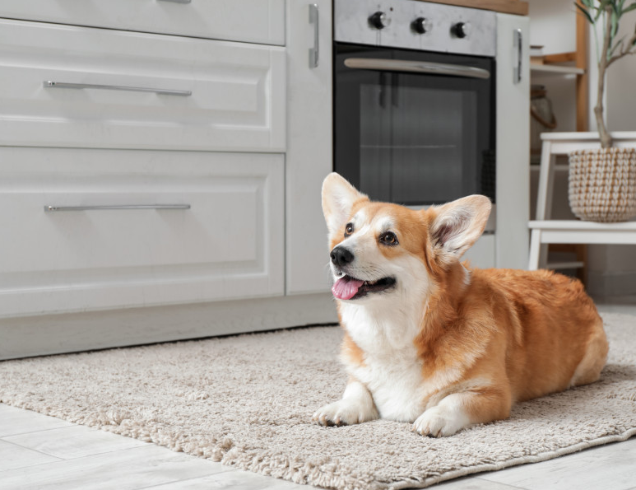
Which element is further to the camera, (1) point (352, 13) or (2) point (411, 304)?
(1) point (352, 13)

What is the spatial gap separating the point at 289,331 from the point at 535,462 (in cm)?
154

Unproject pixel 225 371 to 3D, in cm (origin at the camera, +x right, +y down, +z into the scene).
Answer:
(-23, 32, 215)

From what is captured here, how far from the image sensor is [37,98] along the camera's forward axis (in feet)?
7.57

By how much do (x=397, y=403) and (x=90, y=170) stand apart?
122 cm

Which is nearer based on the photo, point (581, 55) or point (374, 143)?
point (374, 143)

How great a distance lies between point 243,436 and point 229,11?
5.18 ft

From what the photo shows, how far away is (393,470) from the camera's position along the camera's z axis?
129 centimetres

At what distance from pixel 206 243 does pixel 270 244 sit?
24 centimetres

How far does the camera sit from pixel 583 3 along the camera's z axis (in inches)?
143

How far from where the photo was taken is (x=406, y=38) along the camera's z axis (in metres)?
3.09

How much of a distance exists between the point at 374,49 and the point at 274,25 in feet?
1.38

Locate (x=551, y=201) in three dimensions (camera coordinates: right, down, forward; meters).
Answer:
(1.12, -0.21, 4.09)

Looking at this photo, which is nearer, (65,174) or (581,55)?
(65,174)

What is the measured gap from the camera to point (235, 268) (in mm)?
2713

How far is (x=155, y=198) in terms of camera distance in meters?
2.54

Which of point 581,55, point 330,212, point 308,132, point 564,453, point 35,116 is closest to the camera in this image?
point 564,453

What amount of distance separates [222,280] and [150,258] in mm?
256

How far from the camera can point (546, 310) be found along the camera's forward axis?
1.88 metres

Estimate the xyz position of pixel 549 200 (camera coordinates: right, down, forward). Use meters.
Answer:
(1.06, -0.20, 3.91)

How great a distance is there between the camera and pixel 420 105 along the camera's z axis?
10.3ft

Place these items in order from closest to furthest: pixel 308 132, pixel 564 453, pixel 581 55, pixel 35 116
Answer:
1. pixel 564 453
2. pixel 35 116
3. pixel 308 132
4. pixel 581 55

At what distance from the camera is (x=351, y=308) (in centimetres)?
167
